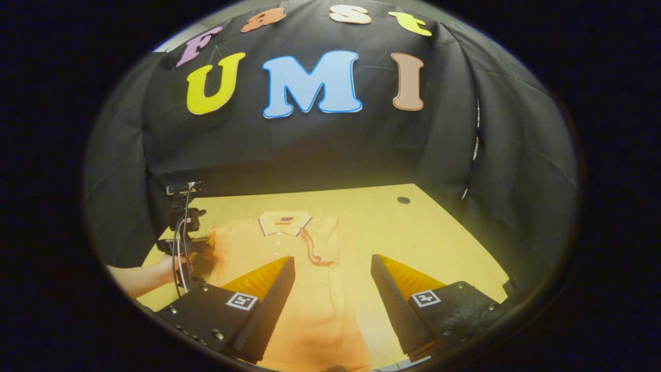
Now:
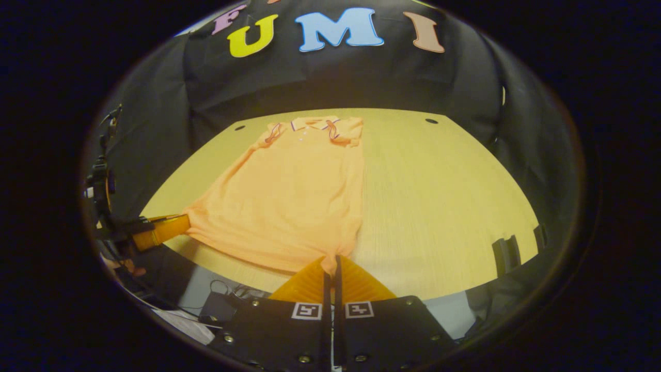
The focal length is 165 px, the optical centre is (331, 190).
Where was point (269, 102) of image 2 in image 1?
[229, 179]
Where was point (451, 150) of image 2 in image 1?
[432, 246]
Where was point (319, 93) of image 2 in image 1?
[285, 174]
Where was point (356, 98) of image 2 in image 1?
[324, 179]
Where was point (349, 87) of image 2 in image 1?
[318, 166]
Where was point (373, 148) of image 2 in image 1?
[358, 267]
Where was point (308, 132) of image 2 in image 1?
[281, 240]
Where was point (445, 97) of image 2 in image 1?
[418, 164]
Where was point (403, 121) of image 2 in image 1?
[379, 210]
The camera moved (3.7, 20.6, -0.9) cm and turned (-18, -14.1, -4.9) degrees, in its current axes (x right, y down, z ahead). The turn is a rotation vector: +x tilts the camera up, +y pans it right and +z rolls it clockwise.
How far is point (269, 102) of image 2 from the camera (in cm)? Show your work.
Match in image 1: (229, 179)
Lens distortion: too large to triangulate
Depth ≈ 65.8 cm
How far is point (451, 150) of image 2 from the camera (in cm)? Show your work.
Match in image 1: (432, 246)
Lens distortion: too large to triangulate
Depth ≈ 33.4 cm
